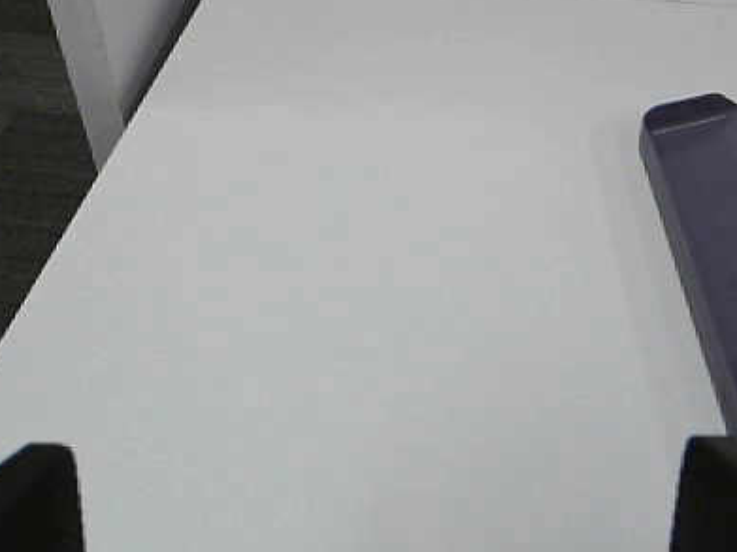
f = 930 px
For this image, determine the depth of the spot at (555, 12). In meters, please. 0.639 m or so.
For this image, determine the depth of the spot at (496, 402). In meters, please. 0.432 m or so.
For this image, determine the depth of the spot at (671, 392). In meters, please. 0.436 m or so.
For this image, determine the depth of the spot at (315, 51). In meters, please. 0.612 m or so.
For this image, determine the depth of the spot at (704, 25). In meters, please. 0.627 m or so.
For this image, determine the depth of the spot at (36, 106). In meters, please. 1.586 m or so.
